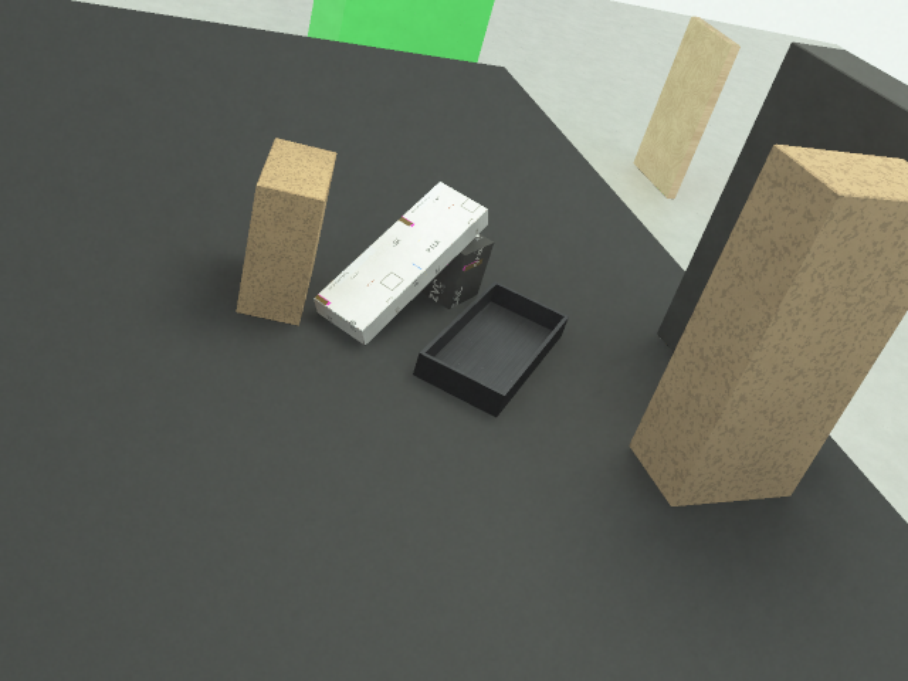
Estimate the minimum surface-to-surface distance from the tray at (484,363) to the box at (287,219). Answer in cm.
8.1 centimetres.
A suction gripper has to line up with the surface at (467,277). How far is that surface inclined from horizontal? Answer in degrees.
90 deg.
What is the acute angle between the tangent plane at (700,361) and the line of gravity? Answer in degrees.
0 deg.
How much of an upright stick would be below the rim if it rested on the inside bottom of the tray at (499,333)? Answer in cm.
1.5 centimetres.
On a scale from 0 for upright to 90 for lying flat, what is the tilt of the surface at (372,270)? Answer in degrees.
62 deg.
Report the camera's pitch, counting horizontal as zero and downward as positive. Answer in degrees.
33 deg.
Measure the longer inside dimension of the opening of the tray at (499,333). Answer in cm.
11.7 centimetres.
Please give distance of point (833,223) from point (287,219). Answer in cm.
30.4 centimetres.
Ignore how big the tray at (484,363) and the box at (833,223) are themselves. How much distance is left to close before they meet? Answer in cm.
7.9 centimetres.
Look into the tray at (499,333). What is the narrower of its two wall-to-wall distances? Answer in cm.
5.5 centimetres.
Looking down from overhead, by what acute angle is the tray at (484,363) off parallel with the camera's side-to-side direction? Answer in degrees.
64 deg.
